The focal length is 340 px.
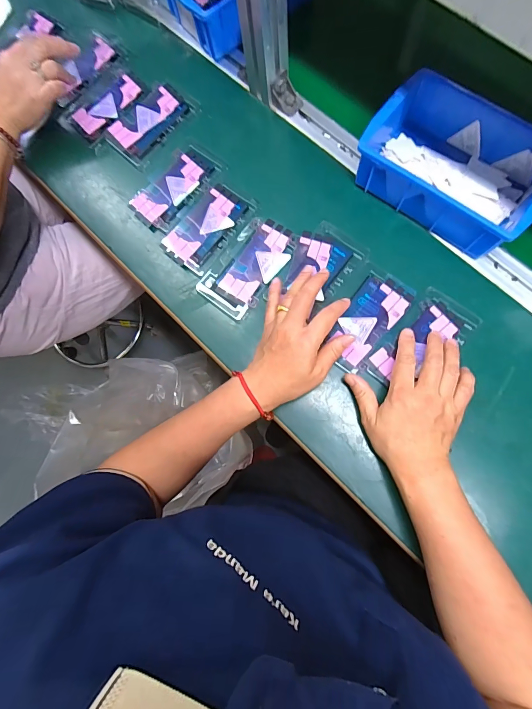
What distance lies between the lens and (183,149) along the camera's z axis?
46.9 cm

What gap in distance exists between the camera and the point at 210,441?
0.375 m

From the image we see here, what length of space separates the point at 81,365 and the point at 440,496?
3.522ft

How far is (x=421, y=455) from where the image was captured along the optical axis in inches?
13.40

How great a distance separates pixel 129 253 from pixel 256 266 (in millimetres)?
172

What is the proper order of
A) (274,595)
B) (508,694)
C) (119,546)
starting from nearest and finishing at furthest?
(119,546), (274,595), (508,694)

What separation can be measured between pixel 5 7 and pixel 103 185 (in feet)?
1.043

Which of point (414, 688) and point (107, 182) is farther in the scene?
point (107, 182)

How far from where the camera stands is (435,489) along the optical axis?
33.1 centimetres

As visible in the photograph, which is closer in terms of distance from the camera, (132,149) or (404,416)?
(404,416)

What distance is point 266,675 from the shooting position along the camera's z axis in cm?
14.8

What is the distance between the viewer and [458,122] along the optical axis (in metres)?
0.421

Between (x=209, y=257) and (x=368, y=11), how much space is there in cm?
69.8

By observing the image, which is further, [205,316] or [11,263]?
[11,263]

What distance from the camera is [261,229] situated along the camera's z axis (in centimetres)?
43.7

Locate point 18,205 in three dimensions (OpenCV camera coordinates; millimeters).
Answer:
(-437, -263, 605)

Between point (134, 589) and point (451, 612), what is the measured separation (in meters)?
0.295

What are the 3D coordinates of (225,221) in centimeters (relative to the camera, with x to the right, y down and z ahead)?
(-5.3, -17.3, 44.6)

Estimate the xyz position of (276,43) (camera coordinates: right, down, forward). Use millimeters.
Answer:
(13, -374, 412)

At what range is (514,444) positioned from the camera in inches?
14.89

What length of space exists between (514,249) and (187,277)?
418 millimetres

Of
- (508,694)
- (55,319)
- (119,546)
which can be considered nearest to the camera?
(119,546)

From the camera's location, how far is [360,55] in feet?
2.536
